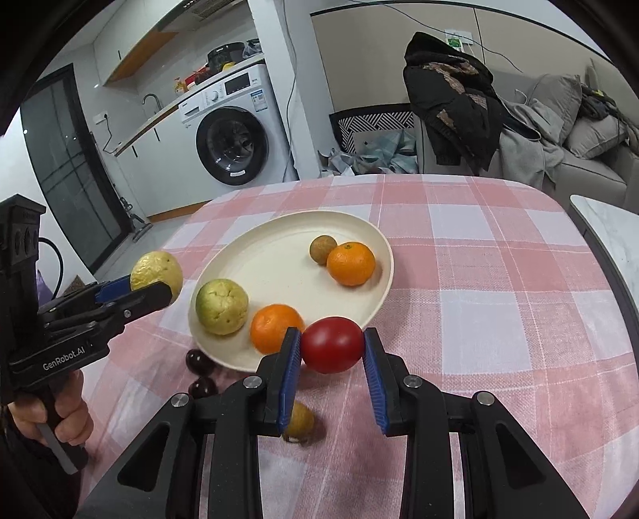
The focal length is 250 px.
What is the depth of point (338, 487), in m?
0.105
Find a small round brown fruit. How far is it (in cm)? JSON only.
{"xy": [322, 244], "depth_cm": 22.7}
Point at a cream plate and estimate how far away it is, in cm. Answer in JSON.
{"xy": [269, 260], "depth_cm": 26.3}
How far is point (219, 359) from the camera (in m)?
0.155
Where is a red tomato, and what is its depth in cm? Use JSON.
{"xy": [331, 345], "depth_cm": 10.6}
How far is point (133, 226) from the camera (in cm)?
173.5
